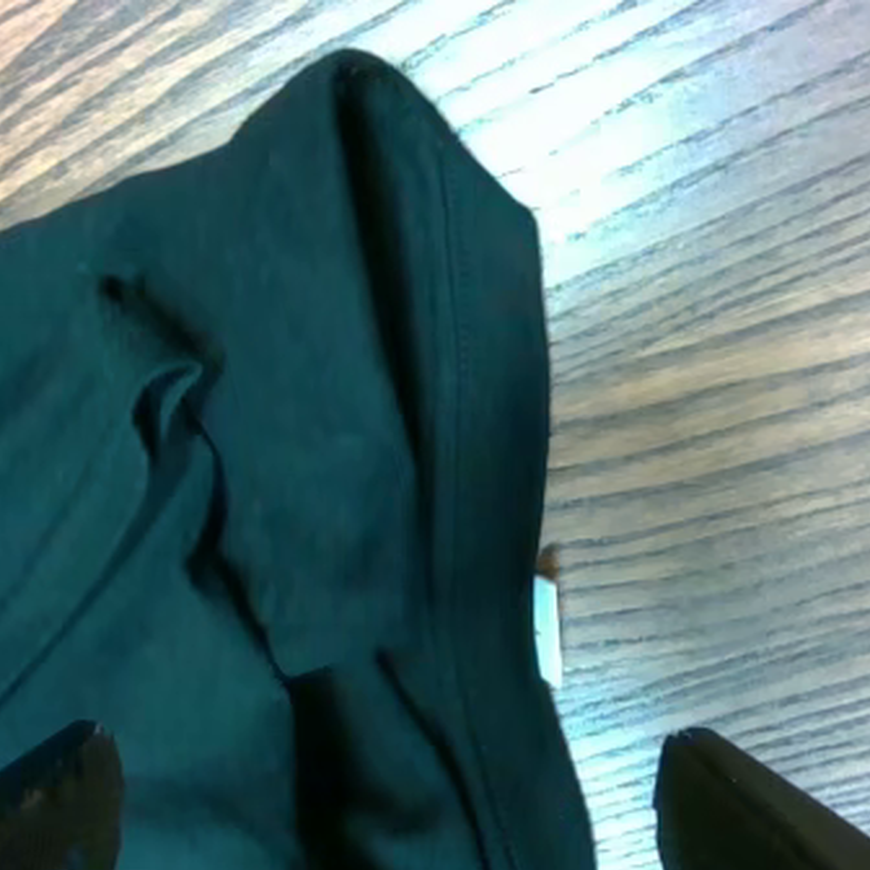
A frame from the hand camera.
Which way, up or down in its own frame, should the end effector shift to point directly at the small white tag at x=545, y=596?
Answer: In the tool frame, pointing straight at the small white tag at x=545, y=596 requires the gripper to move down.
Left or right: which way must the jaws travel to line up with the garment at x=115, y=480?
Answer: Compared with the jaws, the garment at x=115, y=480 is off to the left.
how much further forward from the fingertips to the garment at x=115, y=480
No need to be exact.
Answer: The axial distance from the jaws to the garment at x=115, y=480 is 0.10 m.
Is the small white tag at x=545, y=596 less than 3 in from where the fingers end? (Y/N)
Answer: N
